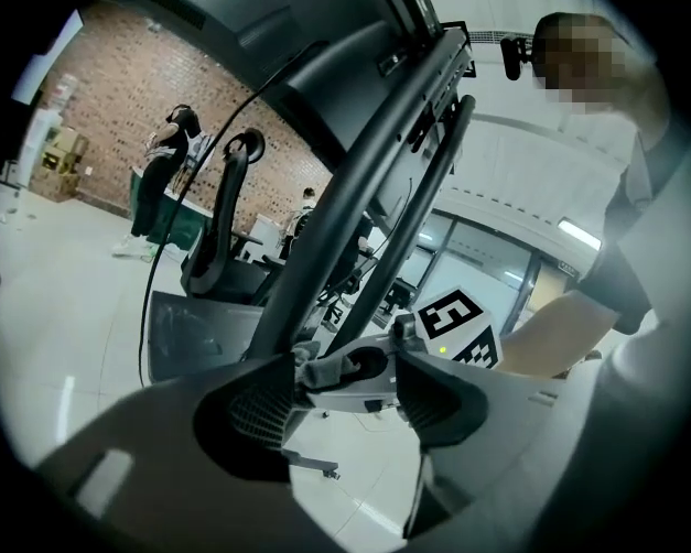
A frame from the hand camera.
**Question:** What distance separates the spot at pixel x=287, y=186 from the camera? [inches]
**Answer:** 109.3 inches from the camera.

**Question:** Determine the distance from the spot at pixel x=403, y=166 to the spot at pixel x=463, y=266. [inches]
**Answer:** Around 124.9 inches, point to point.

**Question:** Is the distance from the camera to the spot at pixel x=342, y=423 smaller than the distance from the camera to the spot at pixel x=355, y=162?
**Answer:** Nope.

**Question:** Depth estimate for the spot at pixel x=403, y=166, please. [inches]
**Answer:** 14.6 inches, roughly.

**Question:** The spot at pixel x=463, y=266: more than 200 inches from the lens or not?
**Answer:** Nope.

